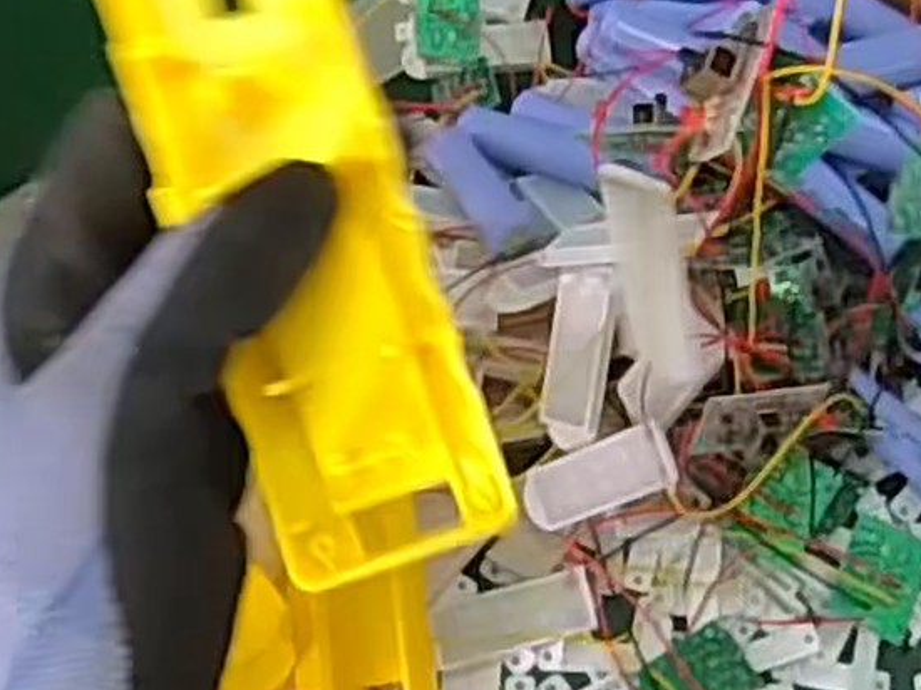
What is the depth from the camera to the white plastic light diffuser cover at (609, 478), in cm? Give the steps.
Edges: (522, 507), (672, 451)
Physical size parallel to the image plane ≈ 4.9 cm
Size in the image = sqrt((672 - 522)^2 + (507 - 451)^2) = 160 px
Focal length ≈ 1300 px
Distance from the camera = focal length * physical size / size in the image = 1300 * 4.9 / 160 = 39.8 cm
